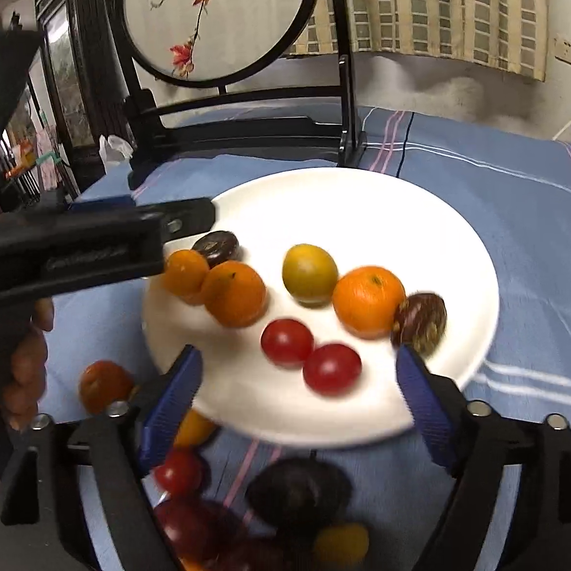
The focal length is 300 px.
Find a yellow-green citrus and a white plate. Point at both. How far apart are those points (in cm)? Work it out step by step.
Yellow-green citrus: pixel (309, 274), depth ≈ 19.7 cm
White plate: pixel (347, 200), depth ≈ 28.0 cm
Gap in the image plane ≈ 7.9 cm
Depth gap = 28.0 - 19.7 = 8.3 cm
Total distance = √(gap in the image plane² + depth gap²) = √(7.9² + 8.3²) = 11.5 cm
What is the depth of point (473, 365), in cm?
13.5
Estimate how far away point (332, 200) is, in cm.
28.4
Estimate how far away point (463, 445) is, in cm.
6.0
